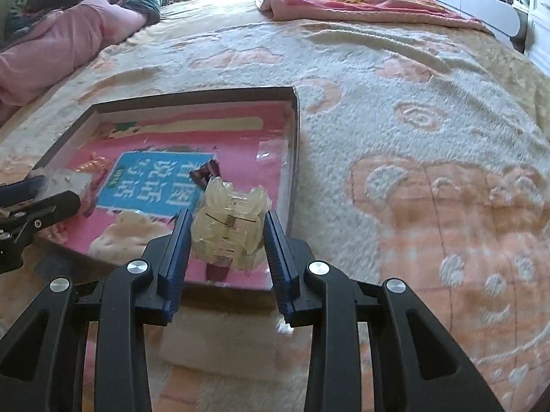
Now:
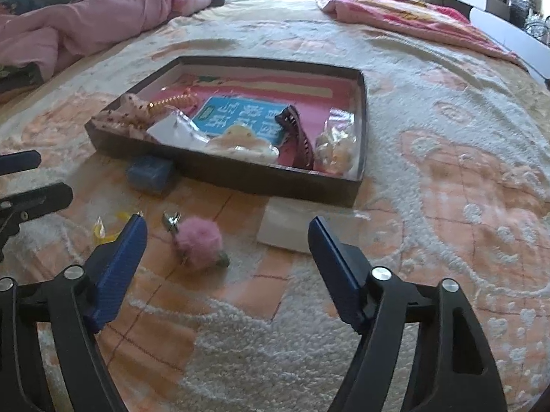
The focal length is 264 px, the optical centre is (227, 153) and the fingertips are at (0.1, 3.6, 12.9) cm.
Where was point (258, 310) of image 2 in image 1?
out of view
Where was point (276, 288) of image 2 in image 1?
[183, 411]
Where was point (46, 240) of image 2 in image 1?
out of view
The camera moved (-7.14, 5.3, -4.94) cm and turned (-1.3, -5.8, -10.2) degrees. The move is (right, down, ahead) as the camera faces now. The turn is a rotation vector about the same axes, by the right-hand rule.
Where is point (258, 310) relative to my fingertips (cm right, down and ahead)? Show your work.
In image 1: out of view, so can't triangulate
Estimated depth ≈ 13.8 cm
Right of the camera ≈ 1.9 cm
Down from the camera ≈ 9.5 cm
From the fingertips = (right, down, depth) − fingertips = (1.9, 9.5, 13.8) − (0.1, 3.6, 12.9) = (1.8, 5.9, 0.9) cm
Between the fingers? no
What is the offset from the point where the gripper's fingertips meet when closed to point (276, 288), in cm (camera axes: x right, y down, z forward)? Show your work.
In image 1: (183, 411)
Lens distortion: too large to triangulate
Estimated depth ≈ 14.9 cm
Right of the camera ≈ 3.1 cm
Down from the camera ≈ 8.6 cm
From the fingertips = (right, down, depth) − fingertips = (3.1, 8.6, 14.9) − (0.1, 3.6, 12.9) = (3.0, 5.0, 2.0) cm
Between the fingers? no
